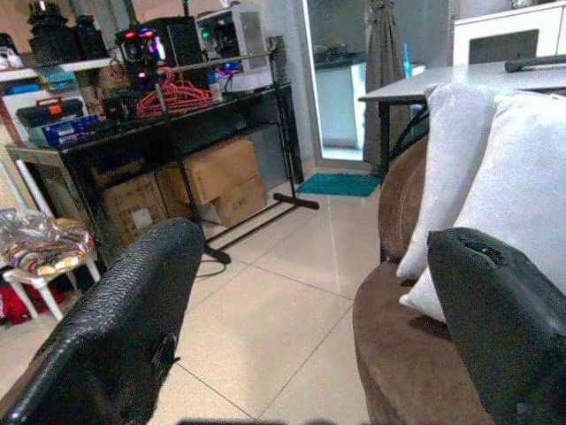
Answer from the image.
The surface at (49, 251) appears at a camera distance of 142.4 cm.
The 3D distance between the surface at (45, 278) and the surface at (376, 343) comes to 135.0 cm.
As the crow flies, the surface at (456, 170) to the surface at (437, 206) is 8.1 cm.
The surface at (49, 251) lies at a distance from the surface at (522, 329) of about 169.1 cm.
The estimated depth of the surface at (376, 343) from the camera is 70.4 cm.
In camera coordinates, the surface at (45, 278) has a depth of 142.3 cm.
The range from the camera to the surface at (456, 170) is 70.3 cm.
